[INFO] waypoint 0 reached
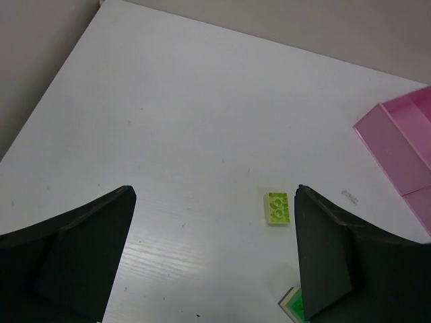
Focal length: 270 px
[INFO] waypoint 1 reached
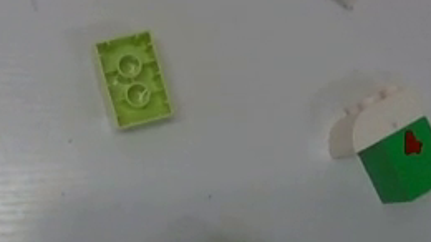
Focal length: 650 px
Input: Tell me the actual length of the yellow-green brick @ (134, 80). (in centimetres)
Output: about 4.9 centimeters
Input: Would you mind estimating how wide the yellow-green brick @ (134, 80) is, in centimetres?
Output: about 3.2 centimeters
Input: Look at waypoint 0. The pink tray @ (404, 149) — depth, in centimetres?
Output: about 41.8 centimeters
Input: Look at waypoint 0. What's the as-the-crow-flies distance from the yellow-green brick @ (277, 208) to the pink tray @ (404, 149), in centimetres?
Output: about 22.9 centimeters
